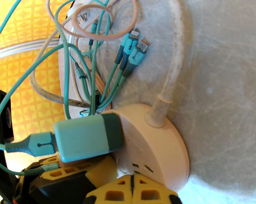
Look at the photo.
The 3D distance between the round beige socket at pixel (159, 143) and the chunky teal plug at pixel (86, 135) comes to 4.8 cm.
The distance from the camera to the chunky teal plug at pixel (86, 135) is 8.4 cm.
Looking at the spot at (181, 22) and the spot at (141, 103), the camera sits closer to the spot at (181, 22).
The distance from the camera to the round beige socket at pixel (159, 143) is 8.0 cm.
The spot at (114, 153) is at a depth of 11.0 cm.
